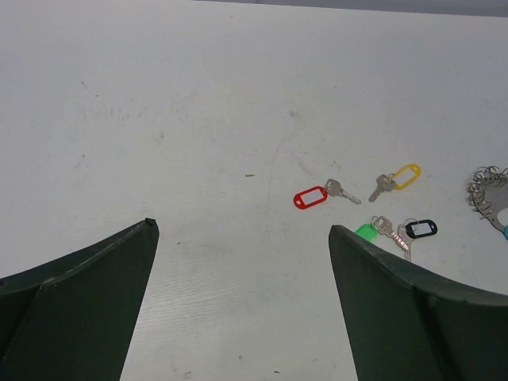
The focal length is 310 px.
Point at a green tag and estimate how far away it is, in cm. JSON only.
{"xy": [366, 230], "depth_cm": 39.5}
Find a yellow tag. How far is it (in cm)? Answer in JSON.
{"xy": [406, 175], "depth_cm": 45.1}
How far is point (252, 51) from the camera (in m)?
0.51
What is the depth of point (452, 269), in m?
0.40
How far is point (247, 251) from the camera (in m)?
0.36
